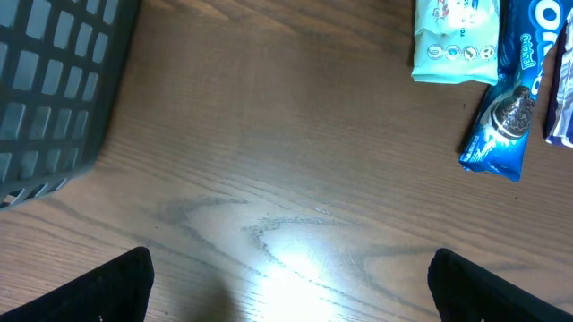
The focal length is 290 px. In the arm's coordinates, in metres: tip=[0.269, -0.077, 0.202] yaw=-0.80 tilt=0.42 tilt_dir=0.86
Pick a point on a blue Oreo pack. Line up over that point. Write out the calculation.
Blue Oreo pack: pixel (503, 121)
Spot straight below the gripper: (294, 186)
Error right in the picture ~ 0.186 m
Error up in the picture ~ 0.066 m
Picture right, in the arm's axes = (cos(yaw), sin(yaw)) = (cos(-0.80), sin(-0.80)) = (0.697, -0.717)
Picture up, in the arm's axes = (-sin(yaw), cos(yaw)) = (0.717, 0.697)
Move = error right * picture right + error up * picture up = 0.186 * (0.697, -0.717) + 0.066 * (0.717, 0.697) = (0.177, -0.087) m
Goal = tip + move = (0.269, -0.077) + (0.177, -0.087) = (0.446, -0.164) m
Distance to move = sqrt(0.177**2 + (-0.087)**2) = 0.197 m
Lined up before the move (within 0.02 m)? 0.197 >= 0.02, so no
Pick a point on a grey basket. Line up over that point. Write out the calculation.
Grey basket: pixel (54, 81)
Spot straight below the gripper: (294, 186)
Error right in the picture ~ -0.184 m
Error up in the picture ~ 0.088 m
Picture right, in the arm's axes = (cos(yaw), sin(yaw)) = (cos(-0.80), sin(-0.80)) = (0.697, -0.717)
Picture up, in the arm's axes = (-sin(yaw), cos(yaw)) = (0.717, 0.697)
Move = error right * picture right + error up * picture up = -0.184 * (0.697, -0.717) + 0.088 * (0.717, 0.697) = (-0.065, 0.193) m
Goal = tip + move = (0.269, -0.077) + (-0.065, 0.193) = (0.204, 0.116) m
Distance to move = sqrt((-0.065)**2 + 0.193**2) = 0.204 m
Lined up before the move (within 0.02 m)? 0.204 >= 0.02, so no
